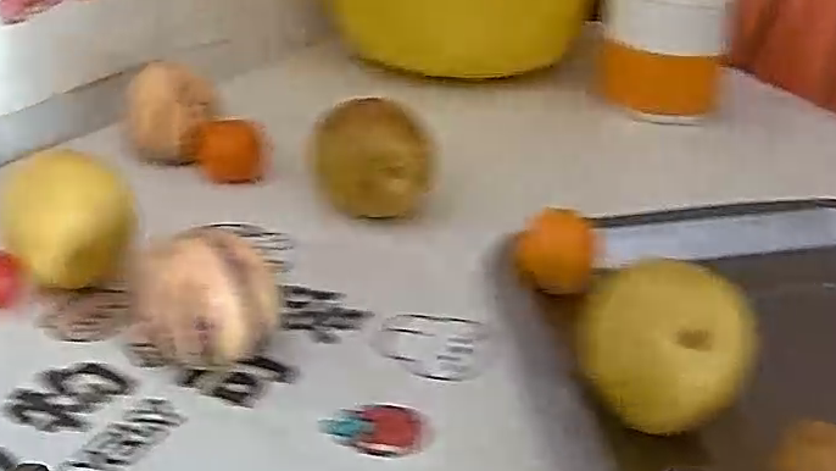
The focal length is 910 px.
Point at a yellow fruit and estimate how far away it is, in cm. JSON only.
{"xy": [67, 217], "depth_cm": 33.2}
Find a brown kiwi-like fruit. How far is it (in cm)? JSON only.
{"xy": [372, 156], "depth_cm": 39.4}
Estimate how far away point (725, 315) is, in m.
0.25
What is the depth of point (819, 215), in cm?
38.6
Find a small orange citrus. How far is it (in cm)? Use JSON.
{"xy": [555, 248], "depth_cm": 34.8}
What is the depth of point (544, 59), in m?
0.57
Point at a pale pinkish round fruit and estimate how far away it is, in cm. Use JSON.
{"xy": [207, 293], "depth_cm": 29.5}
